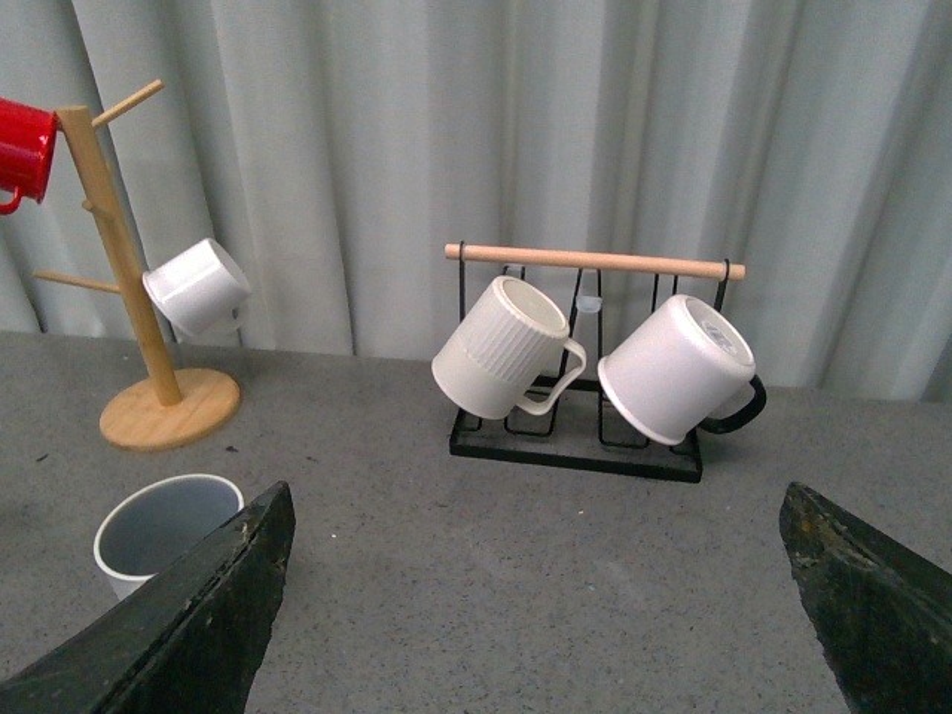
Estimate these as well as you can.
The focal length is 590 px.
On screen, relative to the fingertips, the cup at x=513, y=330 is higher.
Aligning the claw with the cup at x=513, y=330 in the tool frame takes 19 mm right and 136 mm down.
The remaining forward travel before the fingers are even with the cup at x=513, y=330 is 331 mm.
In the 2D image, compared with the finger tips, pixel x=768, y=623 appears lower.
